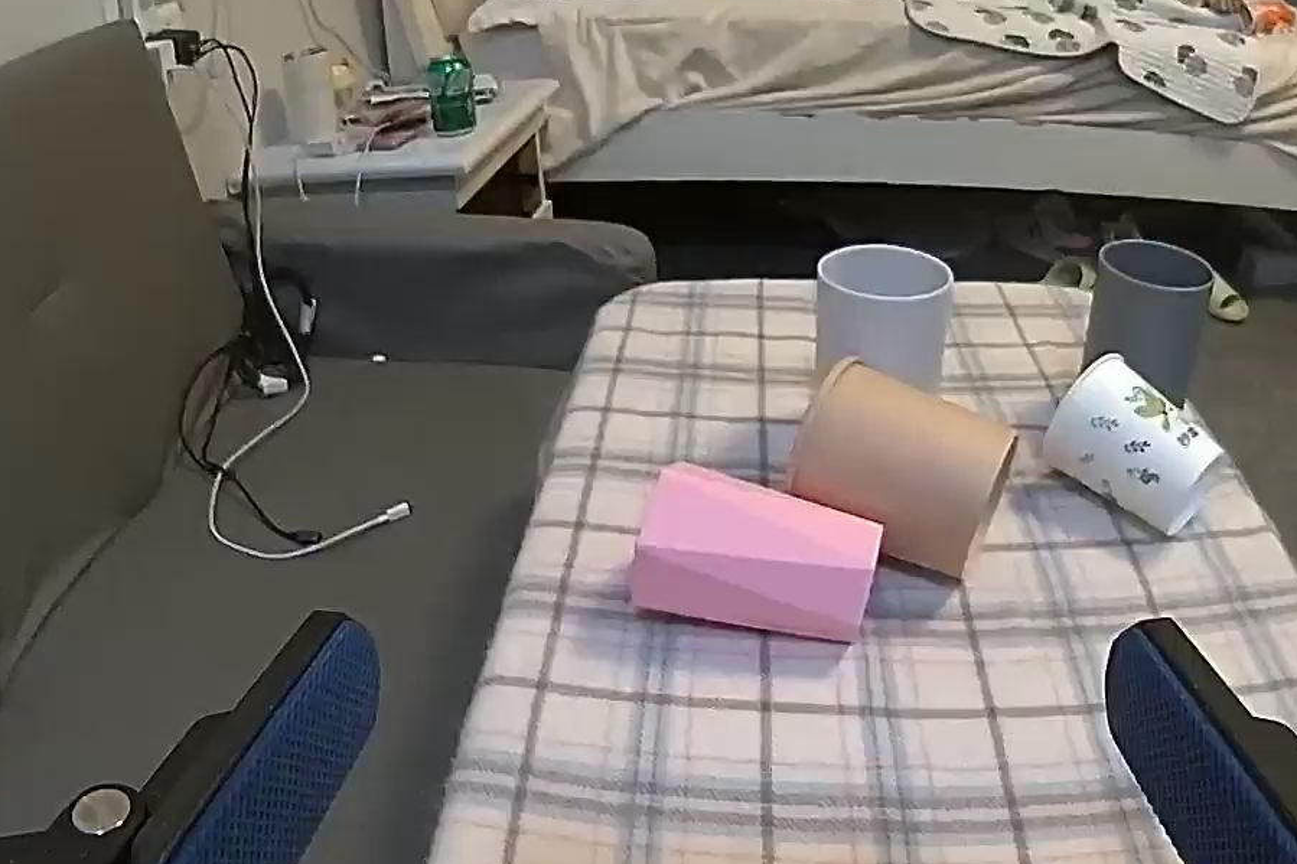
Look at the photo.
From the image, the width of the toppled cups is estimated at 6.4 centimeters.
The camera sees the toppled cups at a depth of 37.4 centimeters.
